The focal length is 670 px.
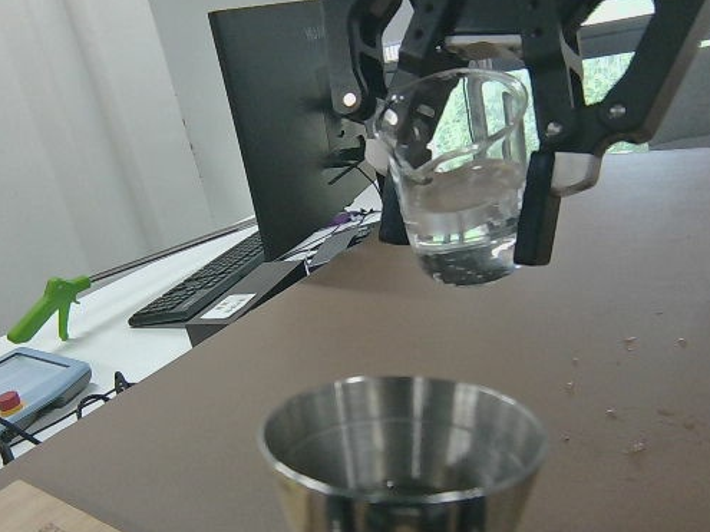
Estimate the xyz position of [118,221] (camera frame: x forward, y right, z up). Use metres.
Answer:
(2.614, -0.930, 0.174)

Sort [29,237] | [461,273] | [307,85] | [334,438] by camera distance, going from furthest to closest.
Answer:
[29,237], [307,85], [461,273], [334,438]

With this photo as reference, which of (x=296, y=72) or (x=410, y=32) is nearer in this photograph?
(x=410, y=32)

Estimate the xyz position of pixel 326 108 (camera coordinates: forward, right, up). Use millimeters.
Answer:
(1043, -45, 244)

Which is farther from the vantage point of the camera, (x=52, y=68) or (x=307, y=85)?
(x=52, y=68)

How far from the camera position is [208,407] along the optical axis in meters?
0.614

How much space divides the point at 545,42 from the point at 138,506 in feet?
1.437

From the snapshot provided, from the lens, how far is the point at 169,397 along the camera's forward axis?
64.8cm

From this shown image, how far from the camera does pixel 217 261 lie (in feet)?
4.402

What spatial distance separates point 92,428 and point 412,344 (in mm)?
316

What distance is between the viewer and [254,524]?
0.446 m

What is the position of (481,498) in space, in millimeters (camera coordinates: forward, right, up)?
(146, 28, -51)

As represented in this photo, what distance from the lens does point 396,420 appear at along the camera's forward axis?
19.9 centimetres

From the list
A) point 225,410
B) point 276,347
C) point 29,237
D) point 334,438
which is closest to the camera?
point 334,438

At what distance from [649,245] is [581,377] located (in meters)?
0.292

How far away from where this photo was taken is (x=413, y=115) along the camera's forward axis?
0.212 m

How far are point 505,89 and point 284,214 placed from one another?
730 millimetres

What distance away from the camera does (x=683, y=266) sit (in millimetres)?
692

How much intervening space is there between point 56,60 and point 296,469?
2.551 meters

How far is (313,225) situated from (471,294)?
33.4 cm

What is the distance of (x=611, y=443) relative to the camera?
452 mm

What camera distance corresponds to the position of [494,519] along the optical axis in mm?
152

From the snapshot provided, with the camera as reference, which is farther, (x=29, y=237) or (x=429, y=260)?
(x=29, y=237)
